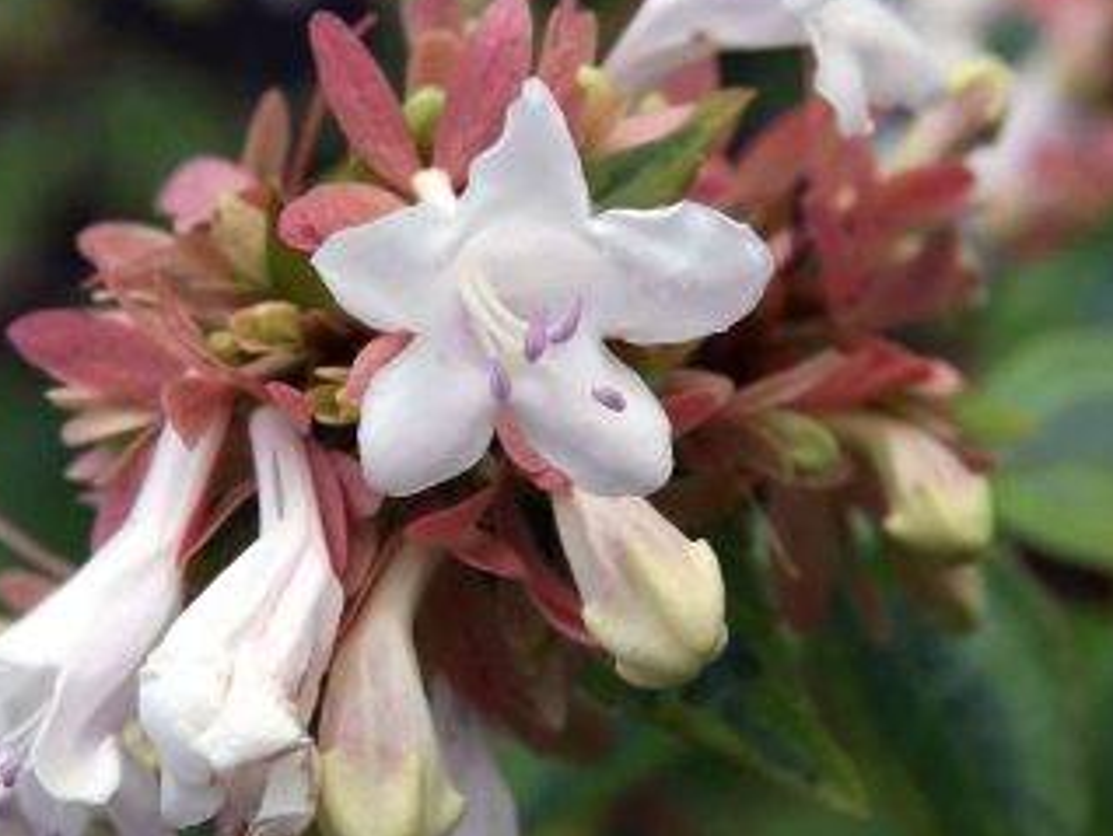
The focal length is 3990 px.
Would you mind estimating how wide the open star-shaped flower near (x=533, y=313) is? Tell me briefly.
Maybe 2 centimeters.
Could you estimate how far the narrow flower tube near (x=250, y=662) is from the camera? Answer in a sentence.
I'd say 17 centimeters.
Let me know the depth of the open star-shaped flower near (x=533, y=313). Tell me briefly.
Roughly 17 centimeters.
